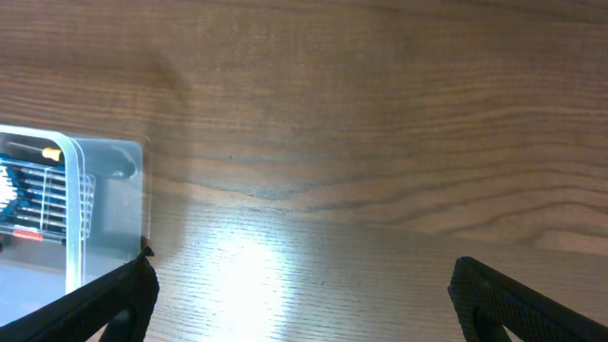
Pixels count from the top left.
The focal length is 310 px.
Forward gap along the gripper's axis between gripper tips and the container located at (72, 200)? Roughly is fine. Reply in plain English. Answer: Moving straight along its axis, the tool tip reaches the level of the container after 12 cm.
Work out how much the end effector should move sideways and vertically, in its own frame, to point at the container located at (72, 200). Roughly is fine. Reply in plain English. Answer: To line the gripper up with the container located at (72, 200) in its own frame, it should move 17 cm to the left and 4 cm down.
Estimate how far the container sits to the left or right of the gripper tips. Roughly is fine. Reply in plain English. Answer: To be in line with the container, the fingertips should slide 17 cm to the left.
